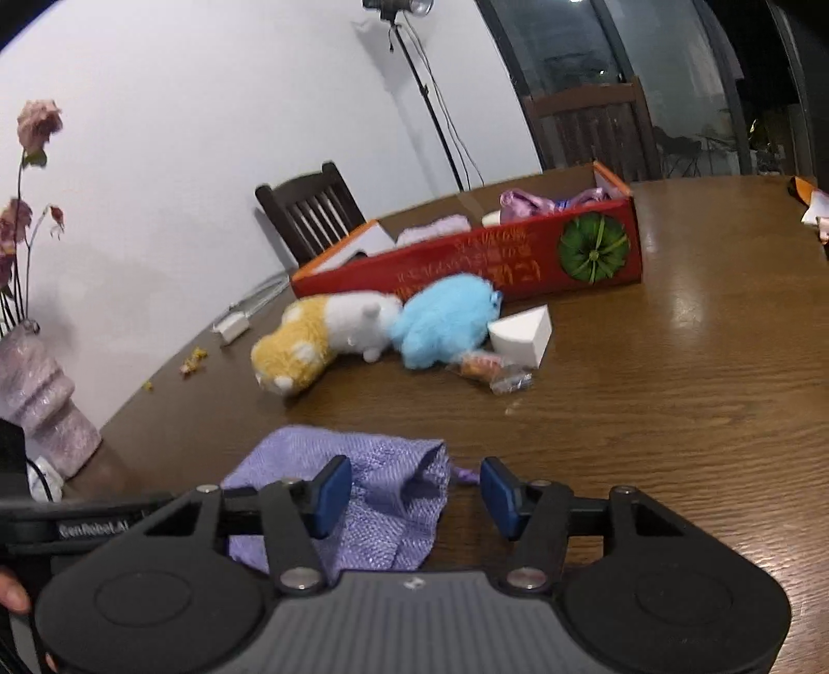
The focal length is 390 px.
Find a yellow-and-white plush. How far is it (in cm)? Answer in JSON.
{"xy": [320, 326], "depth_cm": 31.0}
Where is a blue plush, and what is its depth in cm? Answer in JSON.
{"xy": [444, 321], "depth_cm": 25.4}
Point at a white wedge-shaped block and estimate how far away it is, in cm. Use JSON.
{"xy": [522, 335], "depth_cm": 22.3}
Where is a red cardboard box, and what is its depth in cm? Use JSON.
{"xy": [588, 247], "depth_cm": 25.6}
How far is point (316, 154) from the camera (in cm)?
111.0
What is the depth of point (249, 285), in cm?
87.8
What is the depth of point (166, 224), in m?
0.66
